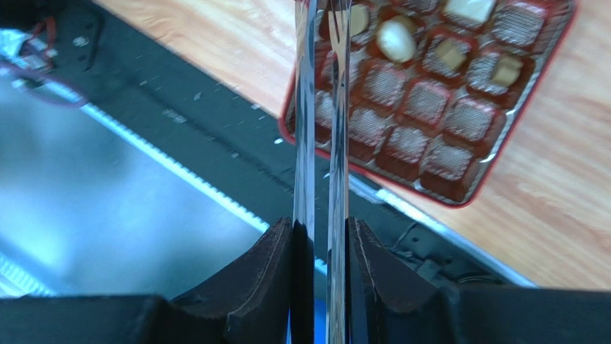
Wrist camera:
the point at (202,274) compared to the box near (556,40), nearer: box near (556,40)
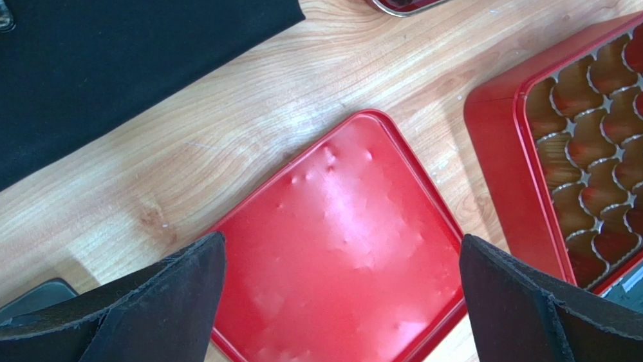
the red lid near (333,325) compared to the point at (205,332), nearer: point at (205,332)
